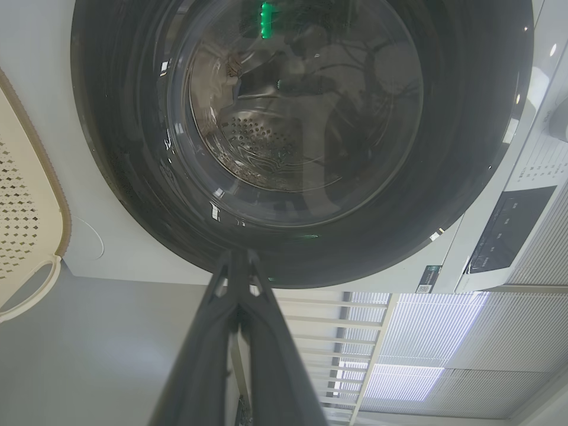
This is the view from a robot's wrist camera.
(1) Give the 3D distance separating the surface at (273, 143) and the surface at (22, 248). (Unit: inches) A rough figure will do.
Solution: Approx. 15 inches
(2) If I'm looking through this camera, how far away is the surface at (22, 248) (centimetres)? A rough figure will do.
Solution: Approx. 35 centimetres
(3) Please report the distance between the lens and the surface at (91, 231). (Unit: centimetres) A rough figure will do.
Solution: Approx. 44 centimetres
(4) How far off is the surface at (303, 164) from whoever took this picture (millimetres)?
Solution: Approx. 395 millimetres
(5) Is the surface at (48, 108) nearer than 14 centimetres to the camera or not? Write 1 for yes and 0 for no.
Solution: 0
